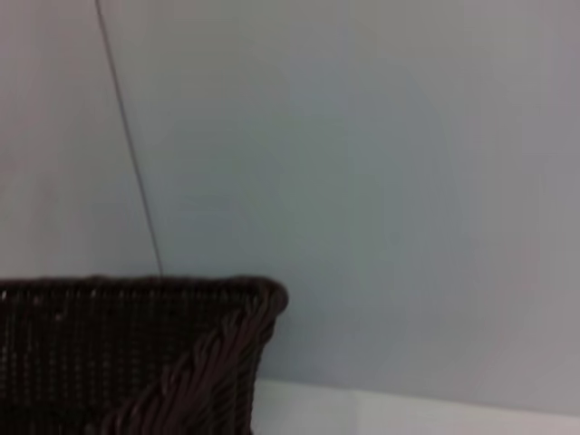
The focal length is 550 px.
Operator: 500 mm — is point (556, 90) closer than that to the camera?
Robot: Yes.
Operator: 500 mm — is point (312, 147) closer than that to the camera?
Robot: Yes.
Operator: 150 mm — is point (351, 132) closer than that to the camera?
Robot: No.
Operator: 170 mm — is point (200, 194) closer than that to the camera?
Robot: No.
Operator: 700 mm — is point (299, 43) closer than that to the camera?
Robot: Yes.
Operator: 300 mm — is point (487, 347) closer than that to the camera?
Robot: No.
